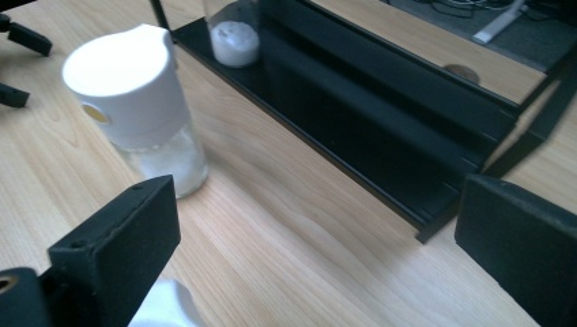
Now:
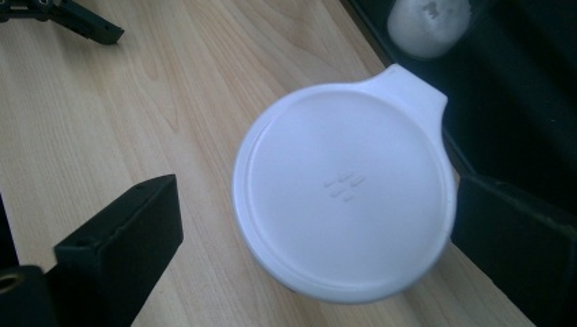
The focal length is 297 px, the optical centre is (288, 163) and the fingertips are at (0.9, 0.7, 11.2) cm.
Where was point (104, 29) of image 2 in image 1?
[12, 93]
